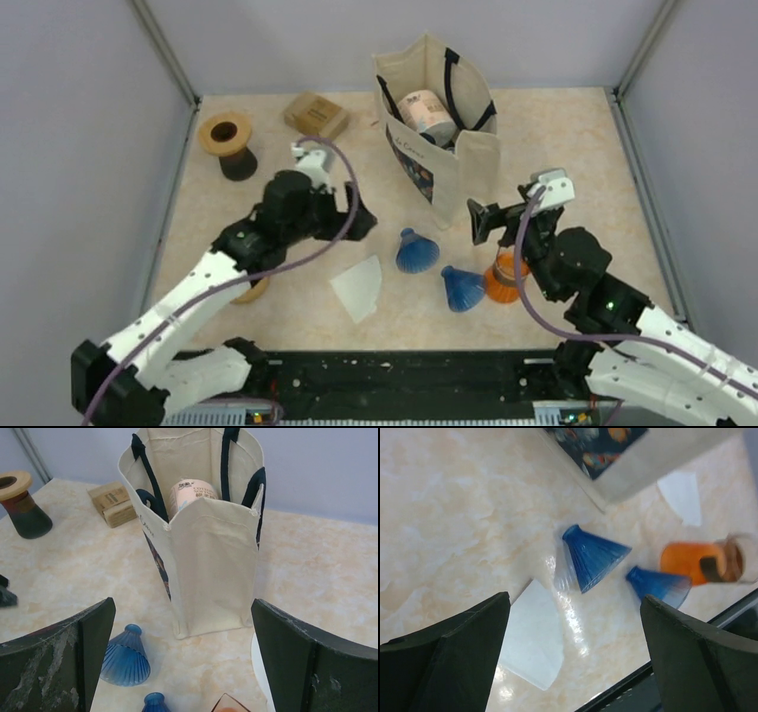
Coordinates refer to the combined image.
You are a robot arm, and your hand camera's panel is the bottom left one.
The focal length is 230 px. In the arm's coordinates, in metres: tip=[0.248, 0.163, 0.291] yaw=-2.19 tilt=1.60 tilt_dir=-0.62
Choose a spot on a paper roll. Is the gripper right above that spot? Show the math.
Paper roll: at (192, 493)
Where the gripper would land: (195, 704)
Offset right in the picture ≈ 0.006 m
Offset up in the picture ≈ 0.329 m
Picture right, in the arm's axes = (cos(yaw), sin(yaw)) = (cos(-2.19), sin(-2.19)) = (-0.580, -0.814)
Picture up, in the arm's axes = (-sin(yaw), cos(yaw)) = (0.814, -0.580)
Move = offset right * picture right + offset up * picture up = 0.006 * (-0.580, -0.814) + 0.329 * (0.814, -0.580) = (0.264, -0.196) m
Target = tip + move = (0.248, 0.163) + (0.264, -0.196) = (0.512, -0.033) m
Length of the move = sqrt(0.264^2 + (-0.196)^2) = 0.329 m
Lined up (within 0.02 m)? 0.329 >= 0.02, so no
